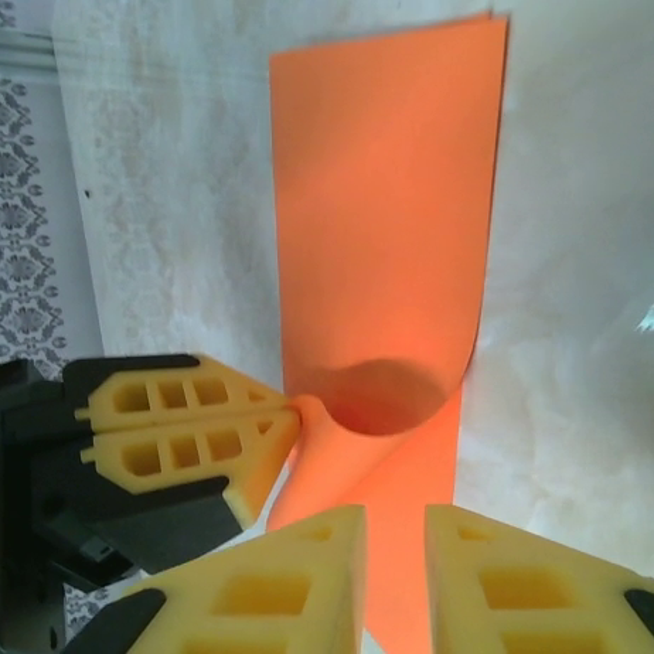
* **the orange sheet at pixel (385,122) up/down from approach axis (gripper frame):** Up: 5.5 centimeters.
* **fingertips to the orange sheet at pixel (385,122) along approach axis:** 8.8 centimeters.
